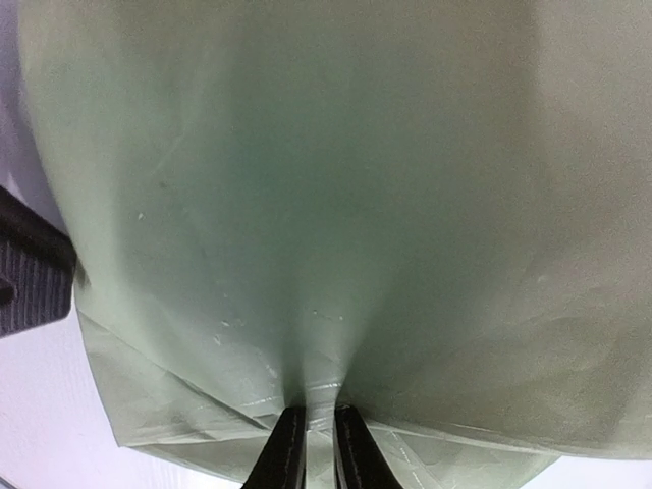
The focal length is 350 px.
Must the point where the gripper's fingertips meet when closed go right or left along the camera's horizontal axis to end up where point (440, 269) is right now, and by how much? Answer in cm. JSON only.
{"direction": "right", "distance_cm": 2.4}

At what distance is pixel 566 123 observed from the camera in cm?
6.2

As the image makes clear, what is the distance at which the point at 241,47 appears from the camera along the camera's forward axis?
63 millimetres

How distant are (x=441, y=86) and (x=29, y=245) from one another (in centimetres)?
9.9

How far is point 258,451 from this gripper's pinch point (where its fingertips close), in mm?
28

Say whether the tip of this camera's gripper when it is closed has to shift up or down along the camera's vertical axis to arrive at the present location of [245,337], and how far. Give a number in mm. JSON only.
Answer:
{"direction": "up", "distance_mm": 28}

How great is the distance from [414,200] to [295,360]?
4.8 centimetres

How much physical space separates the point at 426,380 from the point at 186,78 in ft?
0.30

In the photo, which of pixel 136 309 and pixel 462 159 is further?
pixel 136 309

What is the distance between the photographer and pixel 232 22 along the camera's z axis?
0.06m

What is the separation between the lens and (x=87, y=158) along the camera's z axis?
0.240 feet

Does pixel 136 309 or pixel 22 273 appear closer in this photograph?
pixel 22 273

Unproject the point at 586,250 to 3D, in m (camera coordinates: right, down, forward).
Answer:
(0.068, 0.001, 0.071)

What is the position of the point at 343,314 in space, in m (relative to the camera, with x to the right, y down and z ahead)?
(0.006, 0.016, 0.079)

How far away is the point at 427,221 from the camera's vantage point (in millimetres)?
70

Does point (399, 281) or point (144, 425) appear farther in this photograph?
point (144, 425)

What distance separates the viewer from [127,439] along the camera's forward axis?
105 millimetres

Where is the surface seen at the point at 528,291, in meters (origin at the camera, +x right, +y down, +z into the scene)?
(0.052, 0.011, 0.076)

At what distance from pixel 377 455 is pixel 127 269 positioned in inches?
2.99

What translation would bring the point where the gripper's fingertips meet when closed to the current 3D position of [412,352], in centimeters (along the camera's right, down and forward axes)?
(2.1, -2.5, -1.3)

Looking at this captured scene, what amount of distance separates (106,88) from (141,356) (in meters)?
0.07

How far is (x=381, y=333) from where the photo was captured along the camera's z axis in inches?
3.15

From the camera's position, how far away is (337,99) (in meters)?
0.07

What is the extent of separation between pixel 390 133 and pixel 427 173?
11 millimetres

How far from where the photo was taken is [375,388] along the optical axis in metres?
0.09
